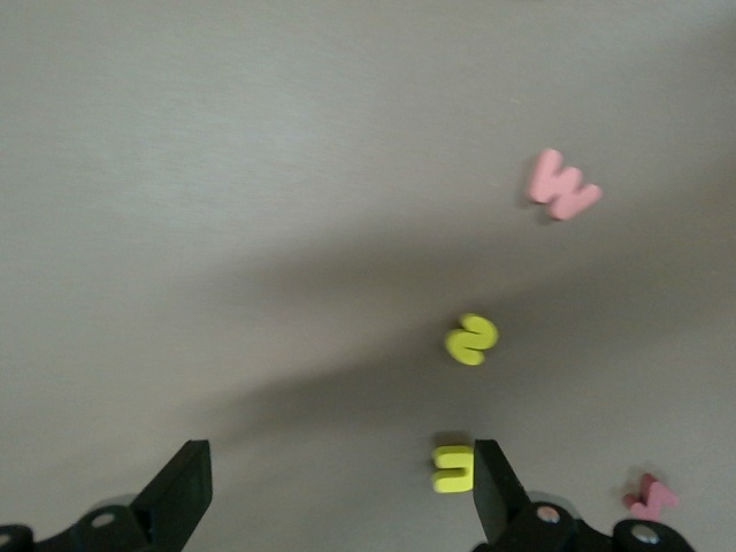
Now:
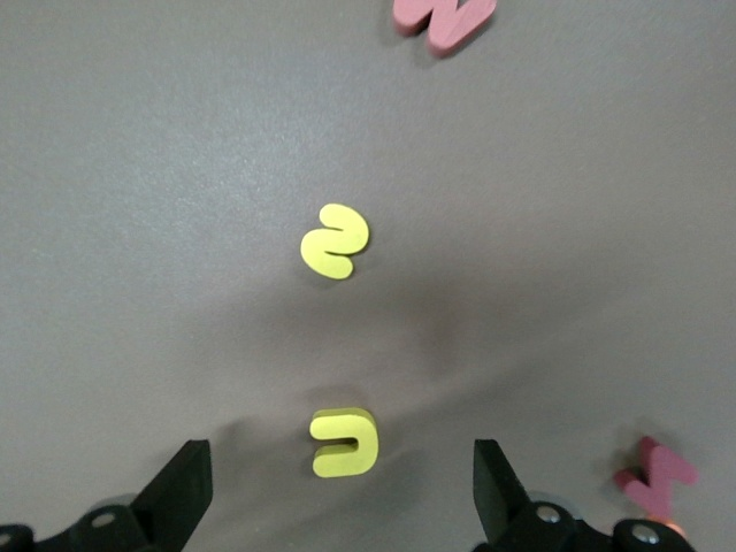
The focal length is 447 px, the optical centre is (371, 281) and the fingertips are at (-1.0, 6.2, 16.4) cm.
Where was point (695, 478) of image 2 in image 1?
[678, 503]
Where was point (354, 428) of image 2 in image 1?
[464, 462]
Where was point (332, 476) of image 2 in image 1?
[446, 492]
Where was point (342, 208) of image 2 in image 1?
[481, 320]
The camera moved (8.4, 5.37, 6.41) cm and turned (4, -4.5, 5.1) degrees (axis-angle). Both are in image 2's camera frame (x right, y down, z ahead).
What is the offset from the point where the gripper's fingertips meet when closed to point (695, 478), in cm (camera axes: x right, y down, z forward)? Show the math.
Same point in image 1: (678, 503)
Lens distortion: small
Without the rotation = (678, 503) rotated by (-4, 4.5, -5.1) degrees = (768, 526)
Parallax in x = 768 - 695 = 73 px
Pixels from centre = 768 - 371 = 397 px
Depth = (focal length * move right - pixels from centre * move ahead) / parallax = (447 * 8.4 - 397 * 6.41) / 73 = (3754.8 - 2544.77) / 73 = 1210.03 / 73 = 16.6 cm
Right of the camera ≈ 12.2 cm
Down from the camera ≈ 7.4 cm
From the fingertips = (right, down, depth) - fingertips = (12.2, 7.4, 16.6) - (-1.0, 6.2, 16.4) = (13.2, 1.2, 0.2) cm
Between the fingers? no
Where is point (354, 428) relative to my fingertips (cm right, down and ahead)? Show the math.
Same point in image 1: (464, 462)
Lens distortion: small
Without the rotation = (464, 462) rotated by (-4, 4.5, -5.1) degrees = (523, 493)
Parallax in x = 523 - 354 = 169 px
Pixels from centre = 523 - 371 = 152 px
Depth = (focal length * move right - pixels from centre * move ahead) / parallax = (447 * 8.4 - 152 * 6.41) / 169 = (3754.8 - 974.32) / 169 = 2780.48 / 169 = 16.5 cm
Right of the camera = (x - centre x) * depth / focal length = (354 - 371) * 16.5 / 447 = -0.6 cm
Down from the camera = (y - centre y) * depth / focal length = (428 - 281) * 16.5 / 447 = 5.4 cm
From the fingertips = (right, down, depth) - fingertips = (-0.6, 5.4, 16.5) - (-1.0, 6.2, 16.4) = (0.4, -0.8, 0.1) cm
Between the fingers? yes
